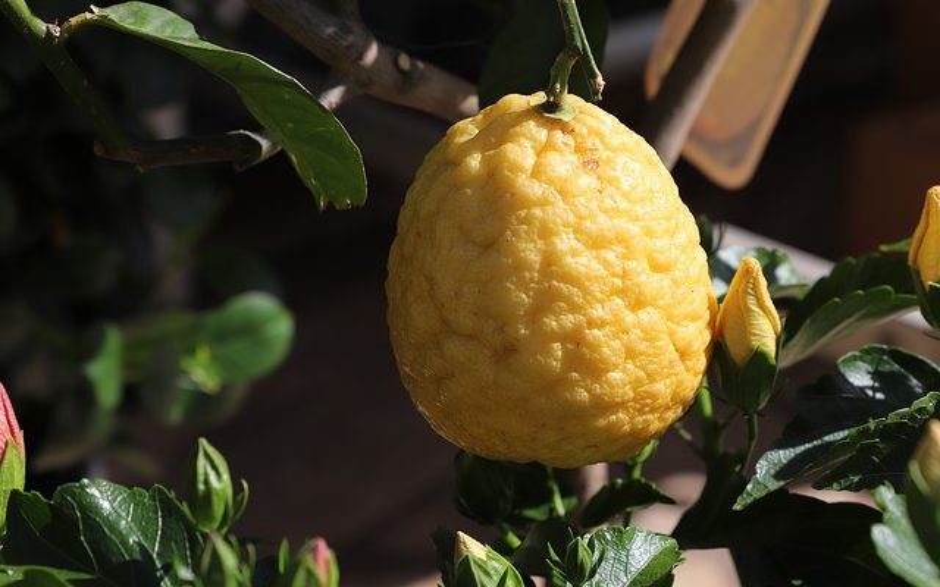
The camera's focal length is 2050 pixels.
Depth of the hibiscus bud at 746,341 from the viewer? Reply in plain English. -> The z-distance from the camera to the hibiscus bud at 746,341 is 57.0cm.
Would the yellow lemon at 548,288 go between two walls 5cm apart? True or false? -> False.
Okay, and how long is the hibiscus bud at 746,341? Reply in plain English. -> The longest visible dimension of the hibiscus bud at 746,341 is 4.3cm.
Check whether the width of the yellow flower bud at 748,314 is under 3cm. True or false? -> True.
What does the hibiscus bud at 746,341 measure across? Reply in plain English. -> The hibiscus bud at 746,341 is roughly 1.6cm across.
